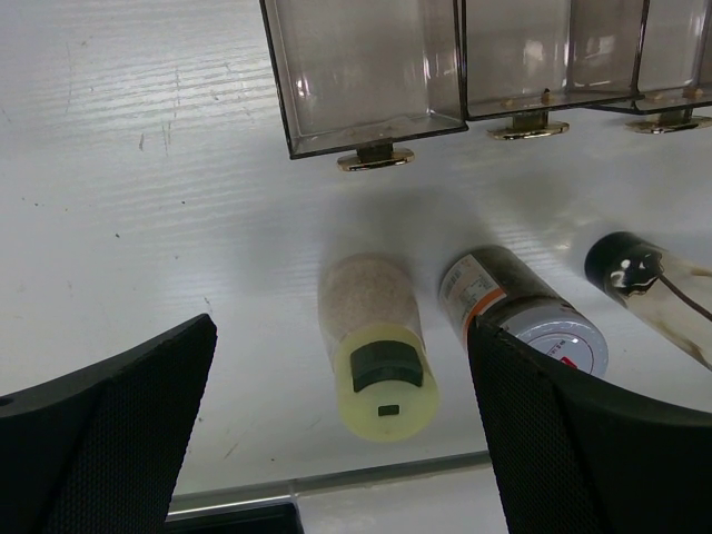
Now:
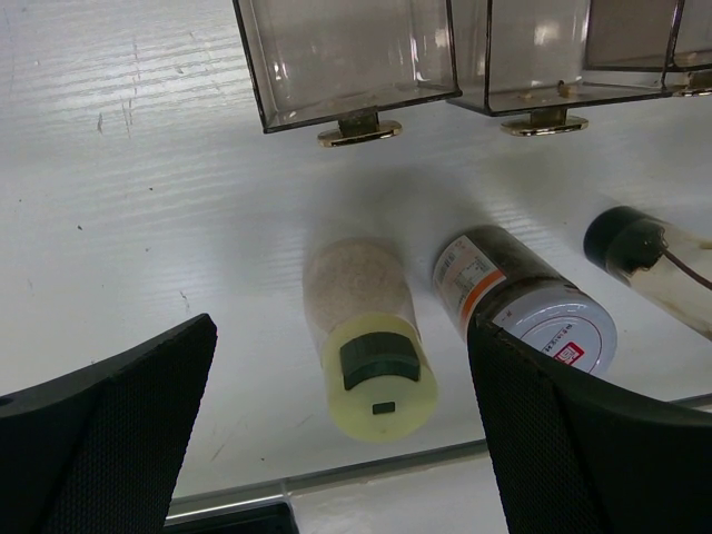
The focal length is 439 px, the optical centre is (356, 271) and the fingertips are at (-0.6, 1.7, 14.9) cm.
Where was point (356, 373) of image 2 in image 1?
[364, 376]
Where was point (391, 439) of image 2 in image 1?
[395, 440]
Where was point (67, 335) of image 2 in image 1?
[99, 334]
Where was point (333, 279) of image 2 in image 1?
[346, 291]
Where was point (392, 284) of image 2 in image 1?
[401, 297]
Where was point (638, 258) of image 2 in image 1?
[634, 281]
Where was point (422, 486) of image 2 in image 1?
[424, 493]
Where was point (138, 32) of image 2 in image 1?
[180, 64]
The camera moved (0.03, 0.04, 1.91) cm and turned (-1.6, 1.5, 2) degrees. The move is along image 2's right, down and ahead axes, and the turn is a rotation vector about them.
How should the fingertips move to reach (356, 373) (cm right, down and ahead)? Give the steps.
In image 1: (364, 376)
Lens distortion: small, but the shift is too small to rely on once the turn is undone
Depth ≈ 17.3 cm
Right of the camera = (x - centre x) × depth / focal length = (356 - 356) × 17.3 / 439 = 0.0 cm
Down from the camera = (y - centre y) × depth / focal length = (373 - 271) × 17.3 / 439 = 4.0 cm
Offset = (right, down, depth) - fingertips = (0.0, 4.0, 17.3) - (-0.6, 1.7, 14.9) = (0.6, 2.3, 2.4) cm
Between the fingers? no
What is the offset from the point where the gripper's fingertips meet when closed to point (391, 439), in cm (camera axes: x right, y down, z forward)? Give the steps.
In image 1: (395, 440)
Lens distortion: small
Without the rotation = (395, 440) rotated by (1.6, -1.5, -2) degrees = (389, 424)
Parallax in y = 424 - 439 = -15 px
Pixels from centre = 424 - 271 = 153 px
Depth = (focal length × move down - pixels from centre × move ahead) / parallax = (439 × 0.04 - 153 × 1.91) / (-15) = (17.56 - 292.23) / (-15) = -274.67 / (-15) = 18.3 cm
Right of the camera = (x - centre x) × depth / focal length = (391 - 356) × 18.3 / 439 = 1.5 cm
Down from the camera = (y - centre y) × depth / focal length = (439 - 271) × 18.3 / 439 = 7.0 cm
Offset = (right, down, depth) - fingertips = (1.5, 7.0, 18.3) - (-0.6, 1.7, 14.9) = (2.1, 5.3, 3.4) cm
Between the fingers? no
